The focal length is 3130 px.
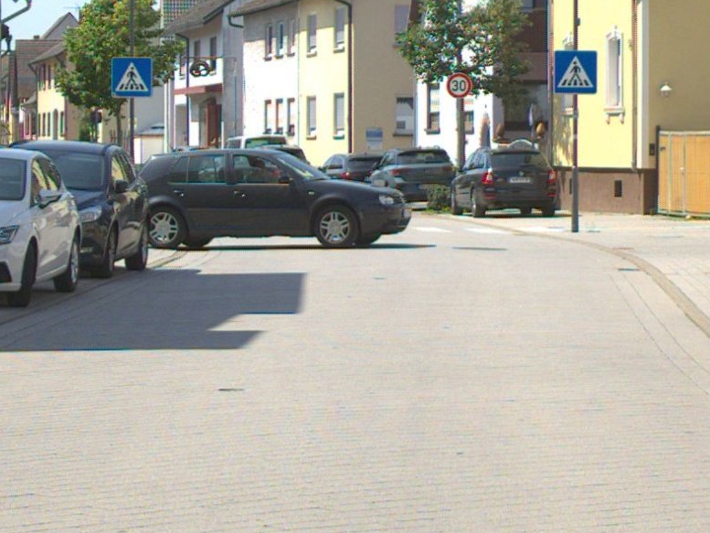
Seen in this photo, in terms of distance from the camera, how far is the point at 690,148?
215 feet

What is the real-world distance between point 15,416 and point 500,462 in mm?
3761

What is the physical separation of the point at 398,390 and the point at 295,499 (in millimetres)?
6157

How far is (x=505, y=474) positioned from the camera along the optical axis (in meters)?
14.3

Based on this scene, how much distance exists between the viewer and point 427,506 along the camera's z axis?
12964 millimetres

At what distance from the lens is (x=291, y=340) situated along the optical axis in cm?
2396

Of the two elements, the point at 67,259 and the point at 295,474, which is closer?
the point at 295,474

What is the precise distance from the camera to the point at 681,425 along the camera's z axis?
57.1 ft

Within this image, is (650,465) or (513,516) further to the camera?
(650,465)

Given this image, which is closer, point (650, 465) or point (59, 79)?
point (650, 465)

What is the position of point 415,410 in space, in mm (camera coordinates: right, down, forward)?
(344, 812, 17823)

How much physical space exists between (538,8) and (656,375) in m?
51.6

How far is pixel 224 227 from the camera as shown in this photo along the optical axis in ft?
145

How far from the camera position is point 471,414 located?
17.8 m

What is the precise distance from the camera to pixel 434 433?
53.6 feet

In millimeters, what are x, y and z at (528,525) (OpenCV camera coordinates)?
(693, 1022, 12521)

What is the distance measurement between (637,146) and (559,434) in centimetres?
5197

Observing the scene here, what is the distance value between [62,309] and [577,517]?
1635cm

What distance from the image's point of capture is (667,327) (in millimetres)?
26956

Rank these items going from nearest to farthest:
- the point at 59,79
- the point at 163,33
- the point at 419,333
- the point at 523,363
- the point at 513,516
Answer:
the point at 513,516 → the point at 523,363 → the point at 419,333 → the point at 59,79 → the point at 163,33

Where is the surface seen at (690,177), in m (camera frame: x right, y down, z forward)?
(7.00, -1.84, 65.39)

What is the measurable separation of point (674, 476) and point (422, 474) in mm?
1193

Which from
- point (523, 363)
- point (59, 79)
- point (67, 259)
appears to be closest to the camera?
point (523, 363)
